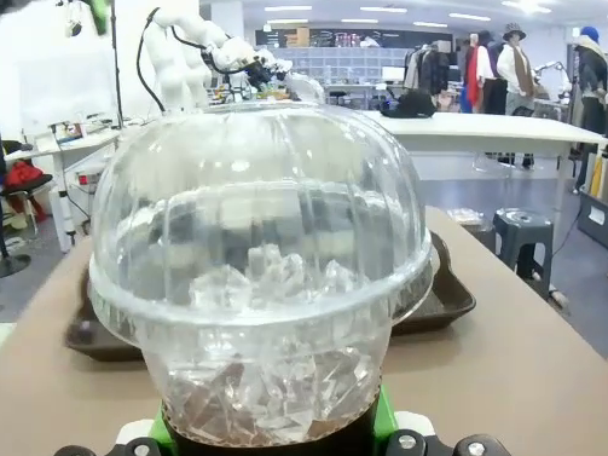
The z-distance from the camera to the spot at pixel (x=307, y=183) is 8.1 centimetres.
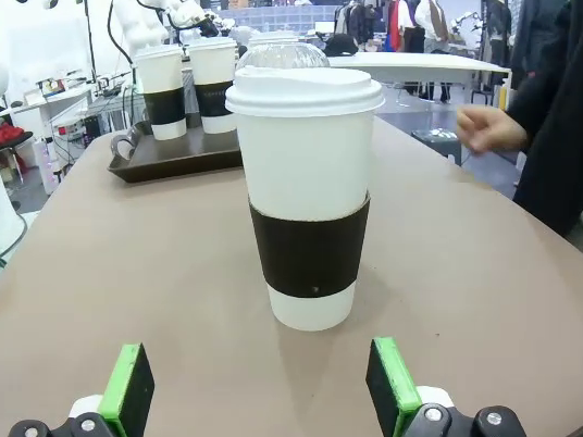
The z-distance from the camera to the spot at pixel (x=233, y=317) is 28.4 centimetres.
